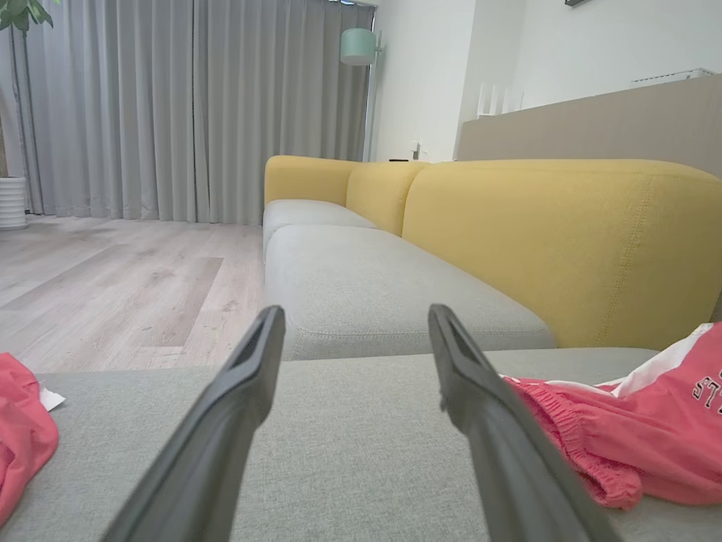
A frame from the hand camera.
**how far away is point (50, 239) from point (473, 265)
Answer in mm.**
2632 millimeters

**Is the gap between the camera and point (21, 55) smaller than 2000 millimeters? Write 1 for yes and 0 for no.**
0

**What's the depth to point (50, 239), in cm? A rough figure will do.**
230 centimeters

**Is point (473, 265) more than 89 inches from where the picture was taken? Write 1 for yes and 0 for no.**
0

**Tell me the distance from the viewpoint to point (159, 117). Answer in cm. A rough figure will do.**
314 centimeters

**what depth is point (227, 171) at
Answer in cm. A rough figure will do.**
338 centimeters

